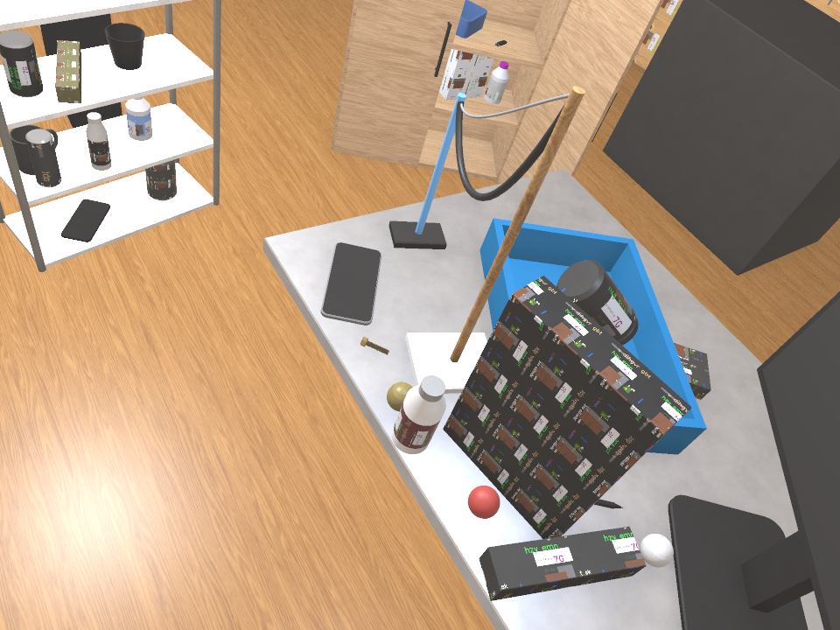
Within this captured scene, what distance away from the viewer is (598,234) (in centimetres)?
112.3

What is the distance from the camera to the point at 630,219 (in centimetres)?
245.2

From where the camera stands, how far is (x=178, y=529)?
1.338 m

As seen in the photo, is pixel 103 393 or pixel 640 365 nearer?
pixel 640 365

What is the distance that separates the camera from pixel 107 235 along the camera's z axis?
5.846ft

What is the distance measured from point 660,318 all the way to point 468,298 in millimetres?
302

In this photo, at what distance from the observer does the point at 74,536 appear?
4.211 feet

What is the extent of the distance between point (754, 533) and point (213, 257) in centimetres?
148.6

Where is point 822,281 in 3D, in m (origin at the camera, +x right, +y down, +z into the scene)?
(1.541, -0.129, 2.488)

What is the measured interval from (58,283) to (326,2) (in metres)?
1.983

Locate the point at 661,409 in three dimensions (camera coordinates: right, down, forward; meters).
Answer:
(0.231, 0.091, 0.621)

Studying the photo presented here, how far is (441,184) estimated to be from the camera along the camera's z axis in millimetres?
2314

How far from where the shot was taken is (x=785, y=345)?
0.862 m

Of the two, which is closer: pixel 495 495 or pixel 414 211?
pixel 495 495

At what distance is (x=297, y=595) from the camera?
1.311 metres

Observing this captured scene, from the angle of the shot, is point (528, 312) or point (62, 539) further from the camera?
point (62, 539)

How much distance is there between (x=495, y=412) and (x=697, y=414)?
0.325 metres

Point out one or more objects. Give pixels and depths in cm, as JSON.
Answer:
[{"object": "box", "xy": [557, 409], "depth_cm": 69.5}]
